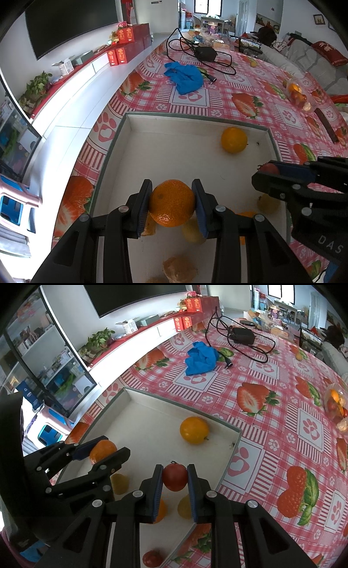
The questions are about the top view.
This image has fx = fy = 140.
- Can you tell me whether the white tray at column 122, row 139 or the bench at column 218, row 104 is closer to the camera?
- the white tray
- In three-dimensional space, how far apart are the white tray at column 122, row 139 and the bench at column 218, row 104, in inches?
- 7.2 inches
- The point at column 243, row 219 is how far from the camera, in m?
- 0.065 meters
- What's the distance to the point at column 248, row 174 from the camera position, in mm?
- 156 millimeters
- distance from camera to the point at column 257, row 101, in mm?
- 259 millimeters
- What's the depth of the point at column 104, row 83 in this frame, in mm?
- 1408 millimeters
